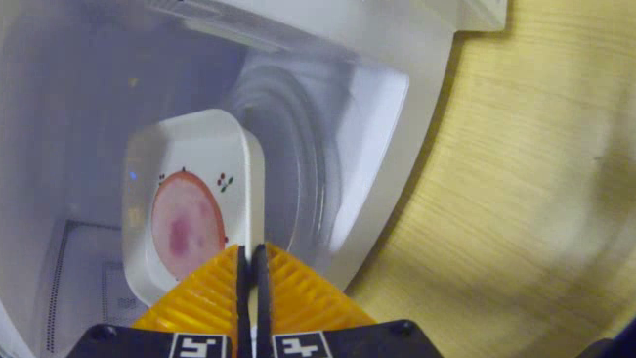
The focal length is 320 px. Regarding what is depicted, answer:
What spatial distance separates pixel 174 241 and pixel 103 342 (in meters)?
0.157

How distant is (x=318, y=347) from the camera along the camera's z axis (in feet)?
0.242

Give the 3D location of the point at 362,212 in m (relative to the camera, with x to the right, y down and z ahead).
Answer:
(0.029, 0.023, 0.198)

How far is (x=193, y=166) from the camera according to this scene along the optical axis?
196 mm

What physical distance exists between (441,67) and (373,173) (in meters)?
0.089

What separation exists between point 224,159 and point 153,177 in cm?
8.4

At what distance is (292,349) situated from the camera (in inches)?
2.85

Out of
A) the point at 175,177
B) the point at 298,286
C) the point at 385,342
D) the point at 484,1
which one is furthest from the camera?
the point at 175,177

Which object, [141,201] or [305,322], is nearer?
[305,322]

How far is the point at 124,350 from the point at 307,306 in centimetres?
6.1

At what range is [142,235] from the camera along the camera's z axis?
0.230 meters

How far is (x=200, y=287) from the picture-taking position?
0.356 ft

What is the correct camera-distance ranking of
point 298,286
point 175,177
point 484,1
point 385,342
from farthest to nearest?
1. point 175,177
2. point 484,1
3. point 298,286
4. point 385,342

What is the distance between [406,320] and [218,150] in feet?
0.484

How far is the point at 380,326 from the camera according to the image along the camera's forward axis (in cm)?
8.4

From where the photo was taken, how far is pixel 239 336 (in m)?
0.085

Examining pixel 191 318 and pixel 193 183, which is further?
pixel 193 183

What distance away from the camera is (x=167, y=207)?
213 mm

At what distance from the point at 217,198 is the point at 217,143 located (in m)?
0.037

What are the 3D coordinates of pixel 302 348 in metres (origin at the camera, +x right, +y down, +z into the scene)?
(-0.001, 0.050, 0.073)

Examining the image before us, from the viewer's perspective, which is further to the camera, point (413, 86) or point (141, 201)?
point (141, 201)

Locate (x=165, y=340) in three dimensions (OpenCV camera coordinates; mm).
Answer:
(-36, 50, 68)

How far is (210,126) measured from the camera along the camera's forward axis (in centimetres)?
18.0
